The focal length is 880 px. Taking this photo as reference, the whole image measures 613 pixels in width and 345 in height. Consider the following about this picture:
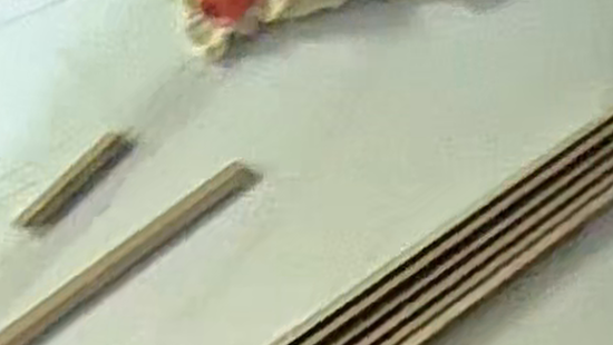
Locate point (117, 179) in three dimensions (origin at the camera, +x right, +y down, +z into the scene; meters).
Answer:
(-0.139, 0.005, 0.653)

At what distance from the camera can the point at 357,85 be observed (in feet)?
2.248

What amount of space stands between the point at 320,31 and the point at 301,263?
0.673 feet

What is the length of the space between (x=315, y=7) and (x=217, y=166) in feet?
0.516

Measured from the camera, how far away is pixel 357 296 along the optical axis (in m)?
0.581

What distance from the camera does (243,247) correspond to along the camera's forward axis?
0.618m

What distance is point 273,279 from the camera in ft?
1.991

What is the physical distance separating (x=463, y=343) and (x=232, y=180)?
0.204 meters

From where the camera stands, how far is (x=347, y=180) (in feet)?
2.127

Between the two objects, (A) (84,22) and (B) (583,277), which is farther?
(A) (84,22)

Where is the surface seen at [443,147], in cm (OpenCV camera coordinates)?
(10.2, -1.9, 65.1)

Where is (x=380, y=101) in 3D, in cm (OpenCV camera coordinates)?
(5.8, -5.5, 67.5)

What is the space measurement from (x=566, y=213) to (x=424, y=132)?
118mm

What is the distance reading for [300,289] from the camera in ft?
1.979

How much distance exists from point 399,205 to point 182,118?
0.596ft

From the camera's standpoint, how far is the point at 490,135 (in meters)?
0.657

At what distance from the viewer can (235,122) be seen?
0.676 metres

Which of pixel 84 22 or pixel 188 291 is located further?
pixel 84 22

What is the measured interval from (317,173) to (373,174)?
0.042 meters

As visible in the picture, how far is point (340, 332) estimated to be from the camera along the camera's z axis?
57.1 cm

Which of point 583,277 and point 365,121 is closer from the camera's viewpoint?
point 583,277
